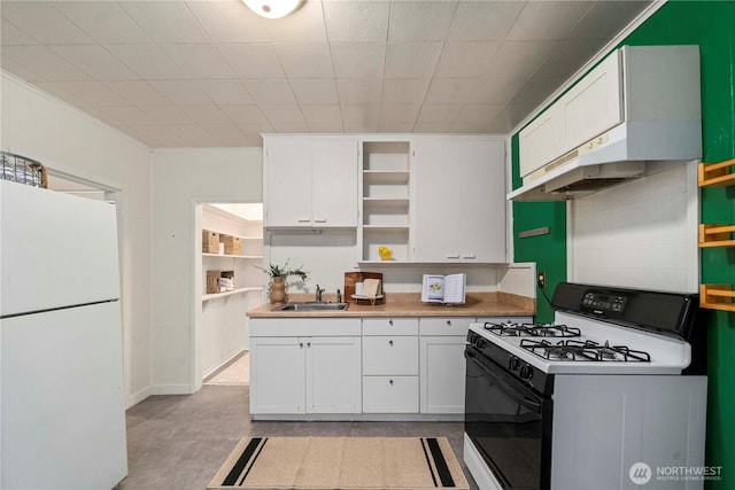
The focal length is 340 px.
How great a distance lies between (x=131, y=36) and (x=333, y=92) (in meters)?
1.18

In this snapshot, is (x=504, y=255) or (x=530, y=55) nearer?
(x=530, y=55)

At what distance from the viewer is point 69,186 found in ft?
11.3

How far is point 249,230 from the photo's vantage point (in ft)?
18.3

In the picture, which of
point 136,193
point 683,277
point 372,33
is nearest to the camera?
point 683,277

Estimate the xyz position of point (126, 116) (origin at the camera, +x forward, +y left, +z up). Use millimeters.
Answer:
(2771, 1965, 1051)

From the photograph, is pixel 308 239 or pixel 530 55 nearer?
pixel 530 55

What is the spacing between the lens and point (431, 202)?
3.14 m

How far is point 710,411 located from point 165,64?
10.5 feet

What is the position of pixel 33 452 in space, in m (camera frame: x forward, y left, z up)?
(1.48, 1.46, -0.91)

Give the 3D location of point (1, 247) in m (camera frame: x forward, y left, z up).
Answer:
(1.37, 1.48, -0.01)

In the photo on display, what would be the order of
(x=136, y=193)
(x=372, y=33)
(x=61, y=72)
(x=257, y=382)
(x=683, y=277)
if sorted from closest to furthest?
(x=683, y=277) < (x=372, y=33) < (x=61, y=72) < (x=257, y=382) < (x=136, y=193)

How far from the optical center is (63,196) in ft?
5.47

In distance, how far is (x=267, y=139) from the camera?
3.17m

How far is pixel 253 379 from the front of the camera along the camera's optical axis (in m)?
2.78

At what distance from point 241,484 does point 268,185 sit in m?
2.30

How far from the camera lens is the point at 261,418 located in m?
2.84

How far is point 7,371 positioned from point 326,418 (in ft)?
6.71

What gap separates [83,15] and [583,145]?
2.51 metres

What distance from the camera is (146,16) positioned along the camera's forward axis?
5.43 ft

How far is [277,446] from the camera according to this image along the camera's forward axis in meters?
2.43

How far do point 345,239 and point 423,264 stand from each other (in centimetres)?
83

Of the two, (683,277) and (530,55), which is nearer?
(683,277)
